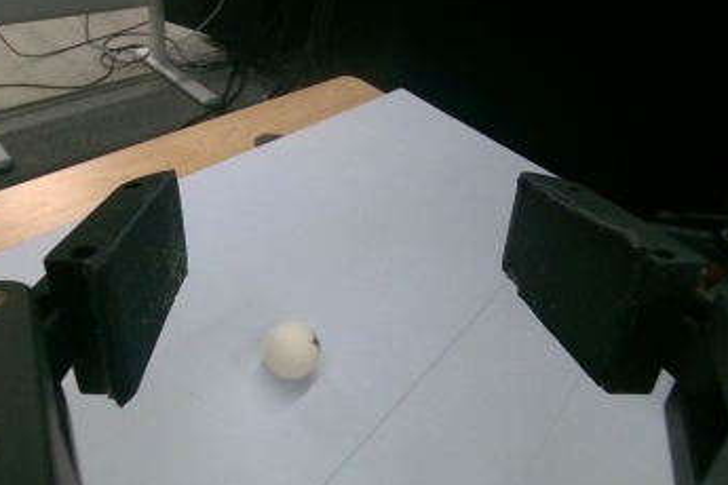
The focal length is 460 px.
Judging by the image, how wide do you think the ping-pong ball is? Answer in a sentence.
To fit around the ping-pong ball, the fingers should spread 37 millimetres.
Compute the depth of the ping-pong ball in camera coordinates. Answer in a sentence.
The estimated depth of the ping-pong ball from the camera is 309 millimetres.
